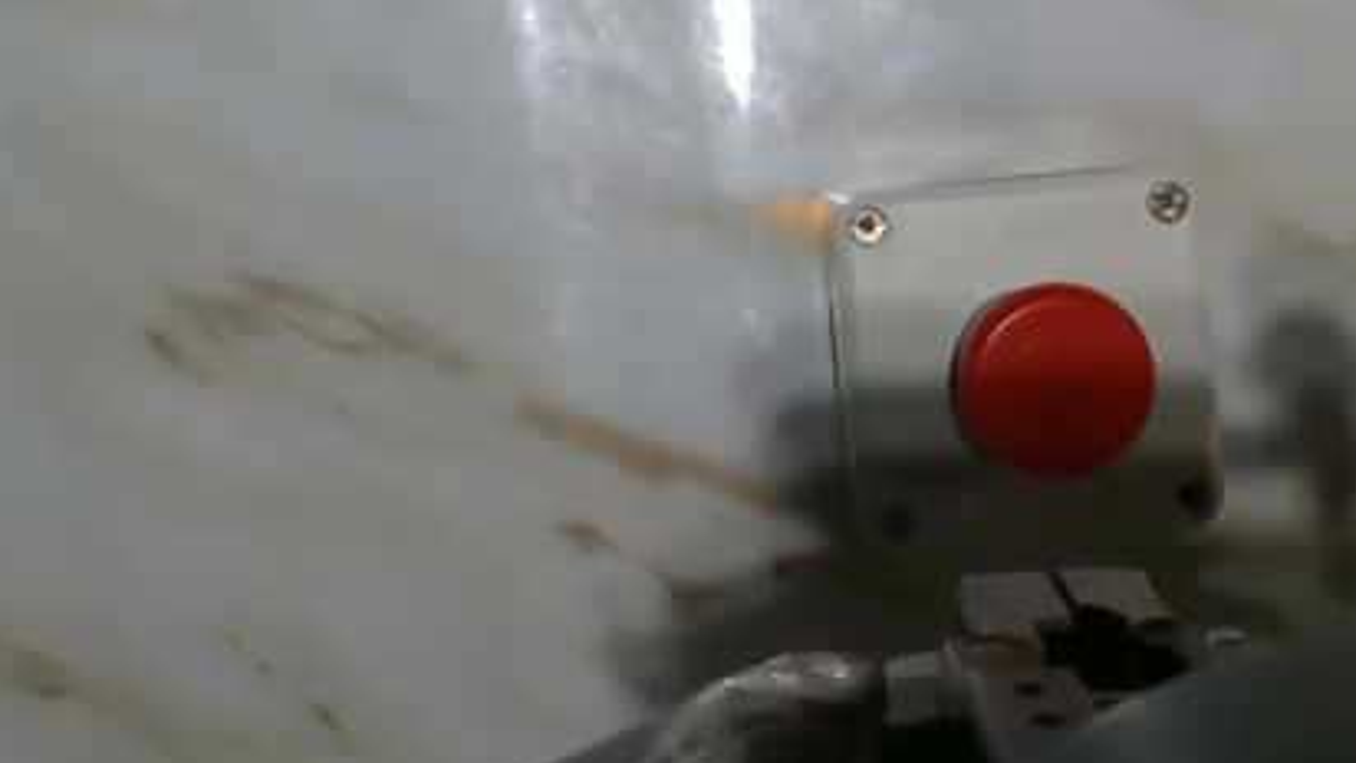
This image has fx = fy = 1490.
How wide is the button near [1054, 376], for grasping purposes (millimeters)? Approximately 36 millimetres
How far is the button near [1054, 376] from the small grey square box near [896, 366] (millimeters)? Approximately 36 millimetres
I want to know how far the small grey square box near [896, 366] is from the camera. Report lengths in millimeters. Approximately 290 millimetres
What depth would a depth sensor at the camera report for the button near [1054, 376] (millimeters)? Approximately 265 millimetres
